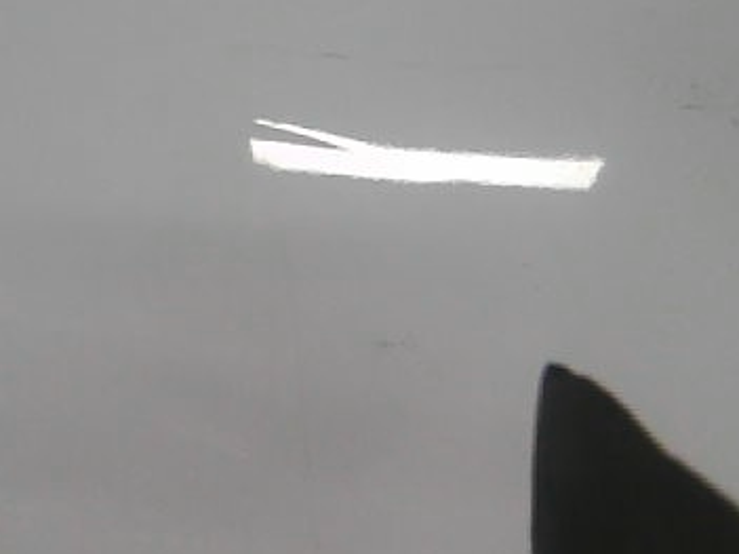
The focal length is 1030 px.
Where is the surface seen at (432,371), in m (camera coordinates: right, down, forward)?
(0.021, 0.032, 0.366)

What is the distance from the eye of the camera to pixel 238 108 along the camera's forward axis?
1.170 ft

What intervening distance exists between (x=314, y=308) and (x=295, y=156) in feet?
0.175

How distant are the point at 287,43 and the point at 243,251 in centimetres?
7.4

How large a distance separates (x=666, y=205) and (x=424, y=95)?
89mm

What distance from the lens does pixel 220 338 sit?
363 mm

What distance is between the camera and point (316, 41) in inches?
14.00

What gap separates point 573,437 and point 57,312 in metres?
0.284

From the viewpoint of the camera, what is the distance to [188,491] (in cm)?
36.6

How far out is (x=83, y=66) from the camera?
35.4cm

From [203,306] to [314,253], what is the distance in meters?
0.043

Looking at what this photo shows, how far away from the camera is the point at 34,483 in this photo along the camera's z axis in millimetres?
365

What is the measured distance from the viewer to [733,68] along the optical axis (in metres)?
0.362

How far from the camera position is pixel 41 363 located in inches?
14.25

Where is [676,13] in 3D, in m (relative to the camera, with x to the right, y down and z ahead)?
(0.102, -0.089, 0.359)

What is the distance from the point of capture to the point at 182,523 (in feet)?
1.205

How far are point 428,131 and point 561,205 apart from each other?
51 mm

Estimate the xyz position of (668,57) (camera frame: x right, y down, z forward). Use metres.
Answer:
(0.100, -0.074, 0.360)
